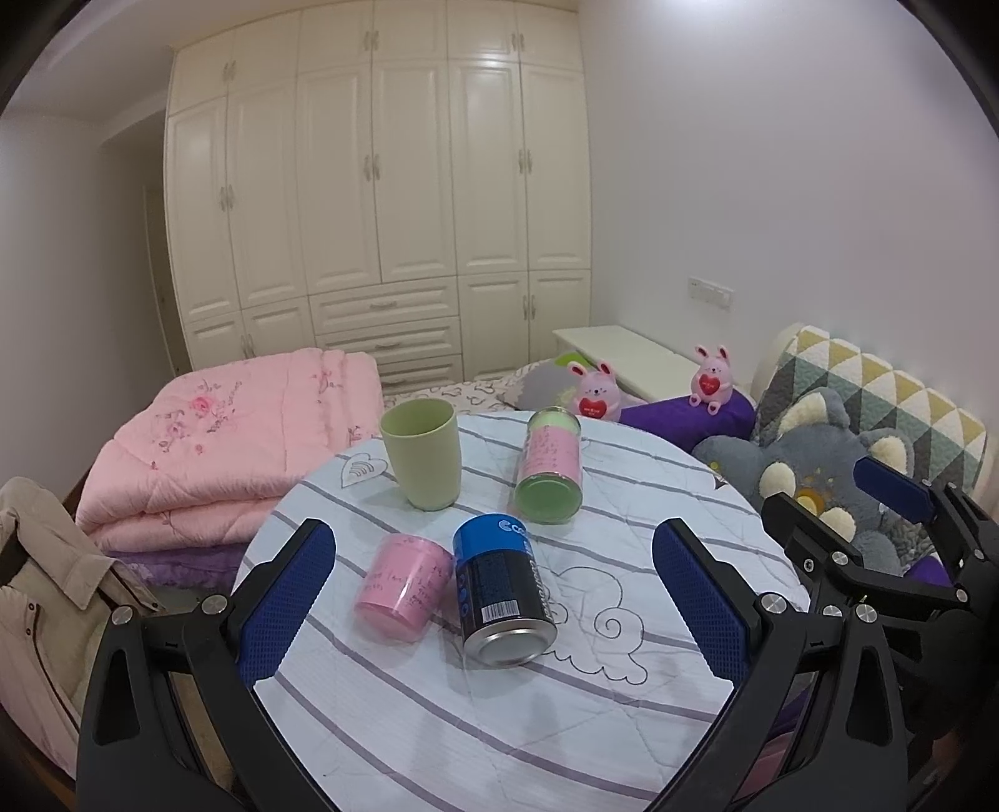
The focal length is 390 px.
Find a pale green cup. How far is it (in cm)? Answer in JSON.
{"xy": [423, 451], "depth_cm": 35.3}
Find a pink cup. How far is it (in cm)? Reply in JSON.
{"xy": [403, 588], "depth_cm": 24.7}
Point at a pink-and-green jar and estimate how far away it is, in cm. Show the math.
Pixel: (551, 466)
Endpoints: (519, 465), (581, 465)
Size in the image = 581 − 519 = 62 px
Actual size ≈ 6.2 cm
Depth = focal length × actual size ÷ size in the image = 390 × 6.2 ÷ 62 = 39.0 cm
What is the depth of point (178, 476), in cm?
66.0
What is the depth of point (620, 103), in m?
1.36
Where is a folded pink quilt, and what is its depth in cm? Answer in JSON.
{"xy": [231, 438], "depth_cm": 83.0}
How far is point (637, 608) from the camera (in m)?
0.27
